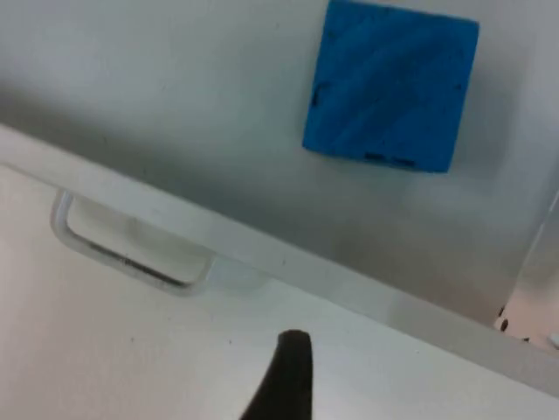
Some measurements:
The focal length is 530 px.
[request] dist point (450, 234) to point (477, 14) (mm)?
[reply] About 97 mm
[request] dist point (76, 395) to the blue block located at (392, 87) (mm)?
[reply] About 189 mm
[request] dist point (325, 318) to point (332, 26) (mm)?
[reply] About 122 mm
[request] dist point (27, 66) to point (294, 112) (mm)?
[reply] About 123 mm
